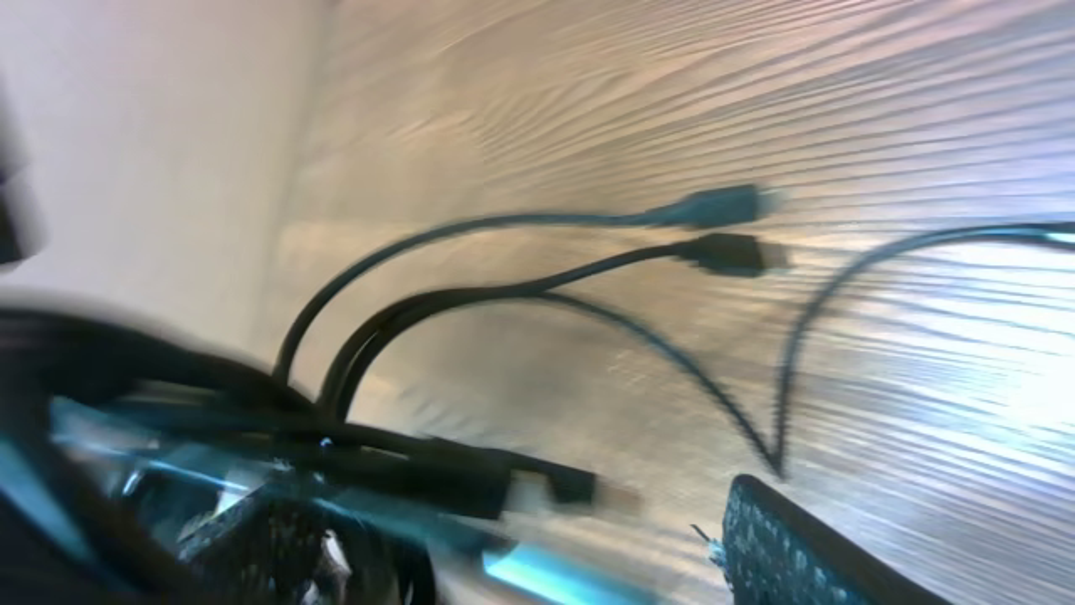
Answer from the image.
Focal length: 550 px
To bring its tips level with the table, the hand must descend 22.1cm.
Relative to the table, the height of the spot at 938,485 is 0.0cm.
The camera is 29.2cm above the table.
